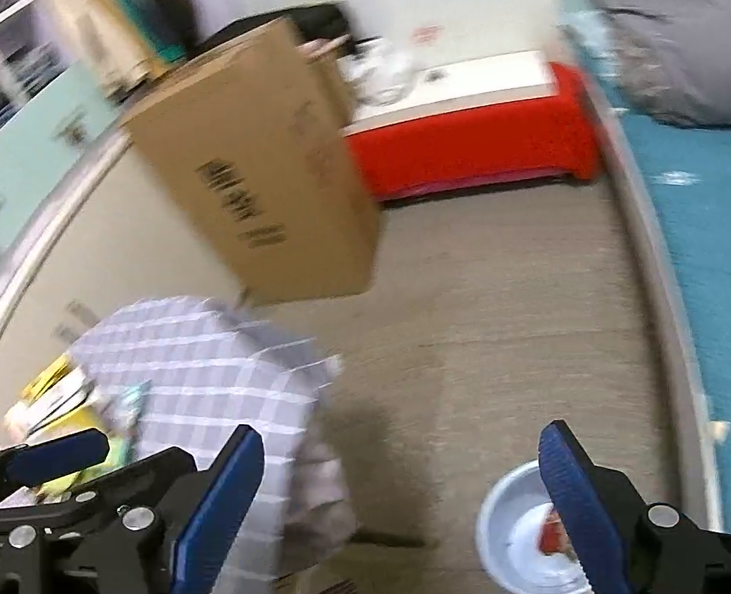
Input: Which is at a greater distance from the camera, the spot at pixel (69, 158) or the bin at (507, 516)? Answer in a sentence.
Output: In this photo, of the spot at pixel (69, 158) and the bin at (507, 516), the more distant one is the spot at pixel (69, 158).
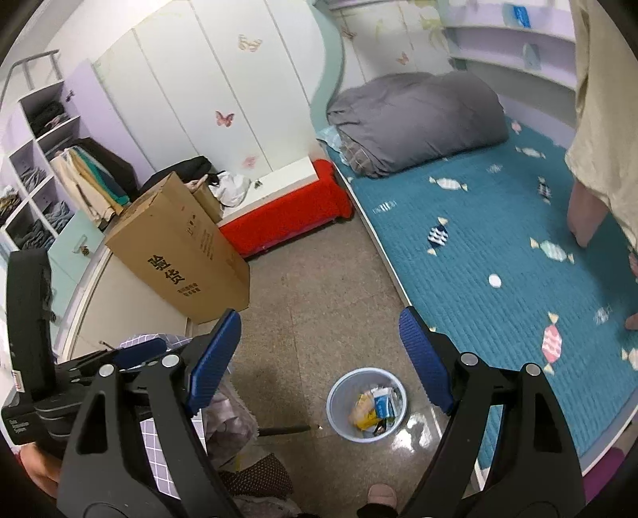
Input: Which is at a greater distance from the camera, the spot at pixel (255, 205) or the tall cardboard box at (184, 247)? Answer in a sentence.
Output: In this photo, of the spot at pixel (255, 205) and the tall cardboard box at (184, 247), the more distant one is the spot at pixel (255, 205).
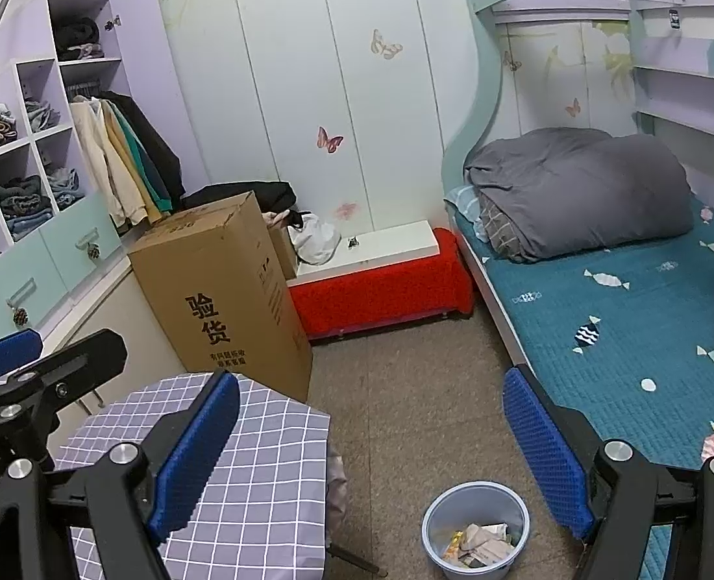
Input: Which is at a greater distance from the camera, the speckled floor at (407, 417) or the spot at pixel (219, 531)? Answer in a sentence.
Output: In this photo, of the speckled floor at (407, 417) and the spot at pixel (219, 531), the more distant one is the speckled floor at (407, 417).
